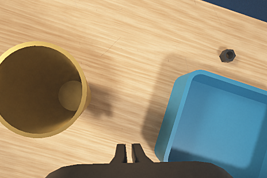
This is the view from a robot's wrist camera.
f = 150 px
[request] What side-to-side motion aligns the claw with the tray near x=234, y=132?
(a) left 15.5 centimetres (b) right 15.5 centimetres
[reply] (b) right 15.5 centimetres
[request] Am I, at my fingertips, closer than 9 centimetres to the nut near x=230, y=54?
(a) No (b) Yes
[reply] (a) No
[request] How far laterally do the gripper fingers have to travel to be aligned with the cup near x=37, y=89?
(a) left 9.2 centimetres (b) right 9.2 centimetres
[reply] (a) left 9.2 centimetres
[request] Along the gripper's pointing direction, how far is the fingertip plane from the cup near x=37, y=89?
[reply] 0.7 centimetres
[request] Looking at this photo, what's the depth of the tray near x=234, y=132?
(a) 22.0 centimetres (b) 14.4 centimetres
[reply] (a) 22.0 centimetres
